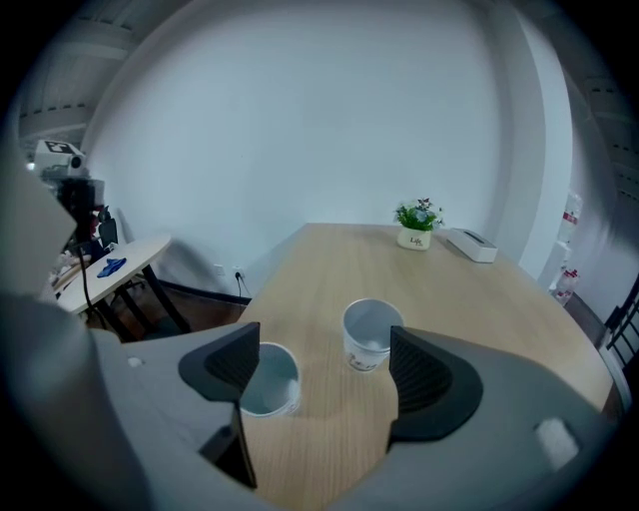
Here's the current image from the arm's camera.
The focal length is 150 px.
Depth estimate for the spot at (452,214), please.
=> Approximately 62.5 cm.
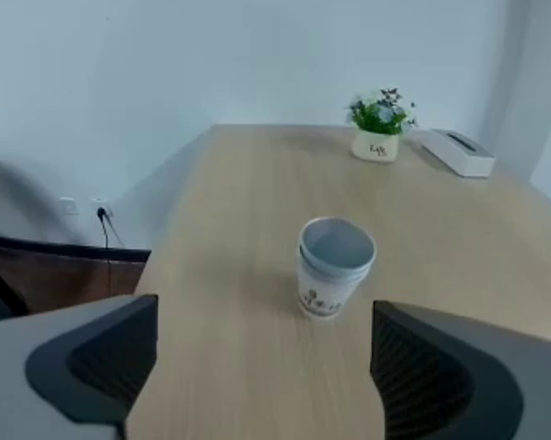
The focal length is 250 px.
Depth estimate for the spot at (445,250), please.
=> Approximately 37.9 cm.
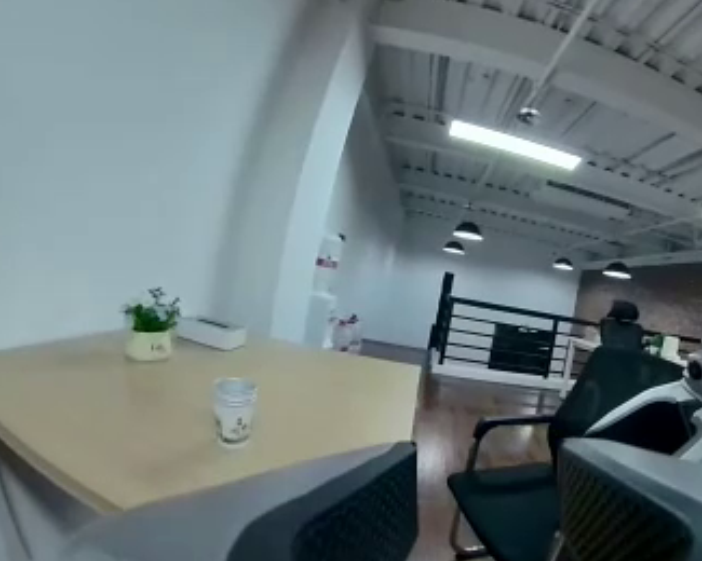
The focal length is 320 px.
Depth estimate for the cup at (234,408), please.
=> Approximately 56.1 cm.
